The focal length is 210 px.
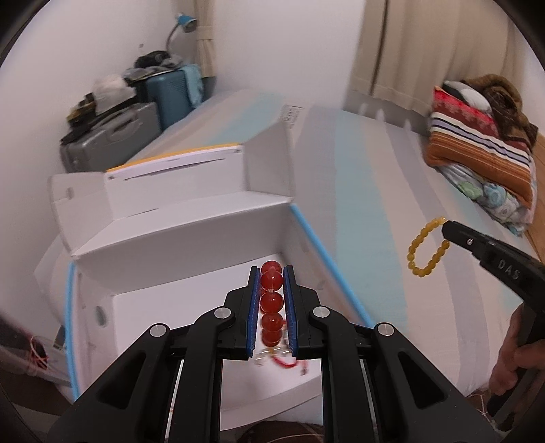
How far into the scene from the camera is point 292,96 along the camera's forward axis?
1.083 meters

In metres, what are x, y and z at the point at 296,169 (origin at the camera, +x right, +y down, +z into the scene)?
(0.074, -0.160, 0.599)

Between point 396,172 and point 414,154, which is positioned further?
point 414,154

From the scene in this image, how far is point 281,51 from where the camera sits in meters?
0.891

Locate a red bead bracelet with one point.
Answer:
(271, 301)

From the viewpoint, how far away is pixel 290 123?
874 millimetres

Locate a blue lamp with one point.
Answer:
(185, 22)

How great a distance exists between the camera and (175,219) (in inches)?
10.53

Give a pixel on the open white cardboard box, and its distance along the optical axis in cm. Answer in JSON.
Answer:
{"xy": [191, 222], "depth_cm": 25.2}

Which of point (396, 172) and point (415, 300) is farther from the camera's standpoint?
point (396, 172)

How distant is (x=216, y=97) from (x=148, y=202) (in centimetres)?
91.3

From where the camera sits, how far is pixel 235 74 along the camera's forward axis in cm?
103.0

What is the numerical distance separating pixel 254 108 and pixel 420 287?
3.325 ft

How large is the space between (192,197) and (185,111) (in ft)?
2.565

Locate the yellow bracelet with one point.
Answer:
[425, 248]

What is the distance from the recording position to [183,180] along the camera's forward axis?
440mm

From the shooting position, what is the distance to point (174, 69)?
0.779 m

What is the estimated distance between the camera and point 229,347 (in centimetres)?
6.1

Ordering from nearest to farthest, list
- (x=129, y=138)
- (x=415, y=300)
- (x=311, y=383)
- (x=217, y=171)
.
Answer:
(x=311, y=383)
(x=415, y=300)
(x=217, y=171)
(x=129, y=138)

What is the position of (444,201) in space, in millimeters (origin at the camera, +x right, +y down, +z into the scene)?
(659, -86, 591)

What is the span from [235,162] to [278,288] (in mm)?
410
